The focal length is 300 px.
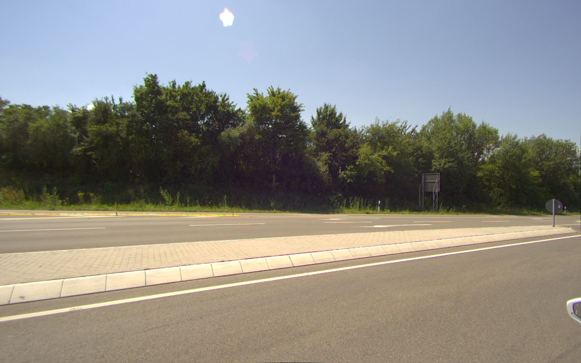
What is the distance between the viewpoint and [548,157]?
150 ft

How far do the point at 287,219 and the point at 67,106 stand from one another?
80.2 ft

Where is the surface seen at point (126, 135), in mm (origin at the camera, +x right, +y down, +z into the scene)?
(-13555, -3801, 24373)

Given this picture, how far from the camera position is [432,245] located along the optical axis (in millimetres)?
7752

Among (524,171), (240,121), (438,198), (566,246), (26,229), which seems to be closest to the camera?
(566,246)

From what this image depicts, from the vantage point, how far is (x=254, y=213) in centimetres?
1620

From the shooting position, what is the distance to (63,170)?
2511 centimetres

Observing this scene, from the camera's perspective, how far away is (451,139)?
112 feet

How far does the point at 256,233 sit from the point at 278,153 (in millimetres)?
23003

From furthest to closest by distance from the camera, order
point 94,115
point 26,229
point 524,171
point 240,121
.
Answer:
point 524,171 > point 240,121 > point 94,115 > point 26,229

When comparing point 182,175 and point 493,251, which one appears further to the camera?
point 182,175

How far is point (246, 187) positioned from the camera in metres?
27.9

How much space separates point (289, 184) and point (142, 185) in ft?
42.6

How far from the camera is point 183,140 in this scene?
84.0ft

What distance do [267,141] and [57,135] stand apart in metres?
16.9

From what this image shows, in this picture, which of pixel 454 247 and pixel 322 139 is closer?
pixel 454 247

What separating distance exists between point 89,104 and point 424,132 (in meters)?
37.2

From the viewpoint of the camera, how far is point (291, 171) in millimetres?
29024

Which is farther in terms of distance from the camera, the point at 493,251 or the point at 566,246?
the point at 566,246

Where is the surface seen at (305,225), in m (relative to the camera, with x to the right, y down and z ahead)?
(0.50, 1.54, 11.50)

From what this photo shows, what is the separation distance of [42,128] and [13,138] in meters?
3.38

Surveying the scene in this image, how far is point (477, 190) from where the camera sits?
1612 inches

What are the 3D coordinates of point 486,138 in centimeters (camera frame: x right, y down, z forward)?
(2340, -520, 3597)
